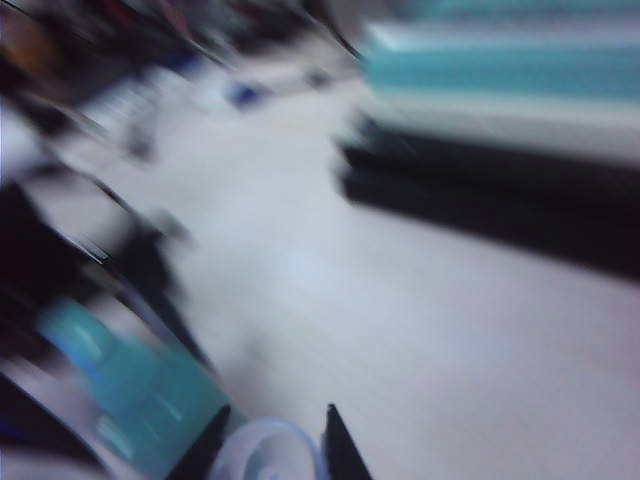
Say the depth of the surface at [249, 291].
A: 324 mm
B: 178 mm
C: 98 mm

A

Depth check: which is nearer the camera, the lid located at [268, 455] or the surface at [17, 362]?
A: the lid located at [268, 455]
B: the surface at [17, 362]

A

Let me know the depth of the surface at [34, 382].
A: 55 mm
B: 315 mm
C: 99 mm
D: 177 mm

B

